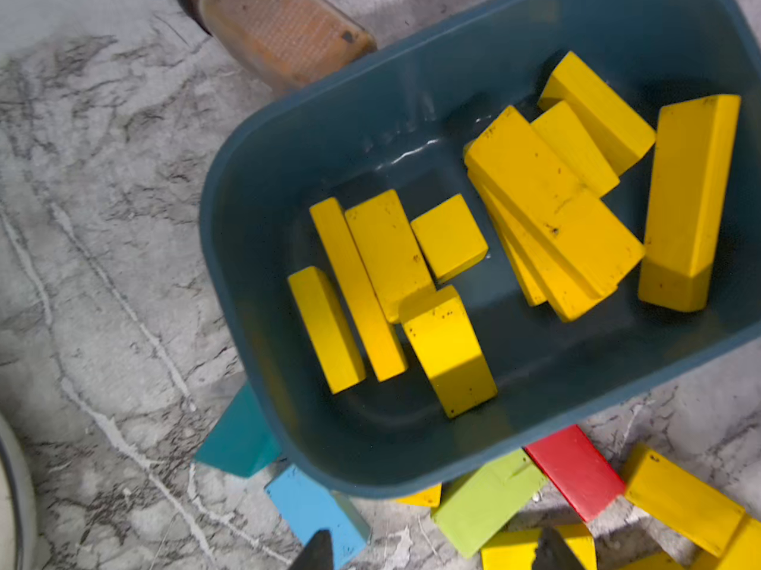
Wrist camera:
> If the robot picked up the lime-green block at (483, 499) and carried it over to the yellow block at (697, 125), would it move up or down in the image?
Up
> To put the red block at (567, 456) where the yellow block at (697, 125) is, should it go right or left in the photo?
Right
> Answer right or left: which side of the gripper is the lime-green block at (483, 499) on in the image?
Right
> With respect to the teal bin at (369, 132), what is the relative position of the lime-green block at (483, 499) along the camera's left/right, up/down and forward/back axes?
Right 5.9 centimeters, down 17.6 centimeters and forward 0.6 centimeters
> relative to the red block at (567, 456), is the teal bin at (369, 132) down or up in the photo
Up
